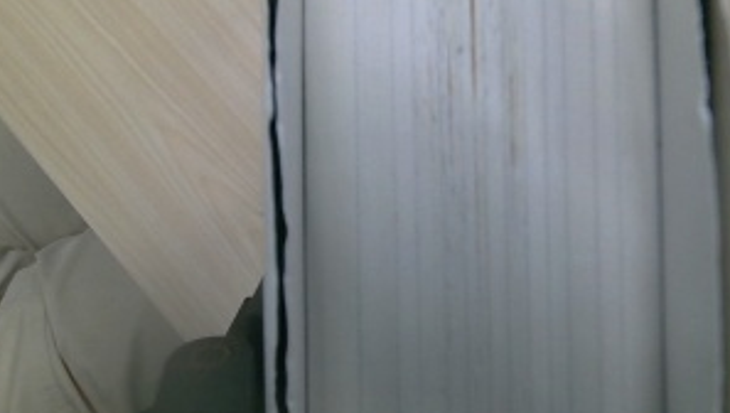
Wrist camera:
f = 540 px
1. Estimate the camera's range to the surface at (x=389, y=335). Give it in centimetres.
The camera is 6.4 cm from the surface at (x=389, y=335).
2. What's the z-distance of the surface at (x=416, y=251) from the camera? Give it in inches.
I'd estimate 2.5 in.
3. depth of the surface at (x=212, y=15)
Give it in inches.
The camera is 12.5 in from the surface at (x=212, y=15).
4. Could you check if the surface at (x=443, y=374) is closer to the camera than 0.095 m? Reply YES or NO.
YES
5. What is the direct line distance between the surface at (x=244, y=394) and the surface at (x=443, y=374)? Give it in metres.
It's about 0.026 m.
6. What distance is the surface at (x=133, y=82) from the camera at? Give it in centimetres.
Approximately 32.2 cm.
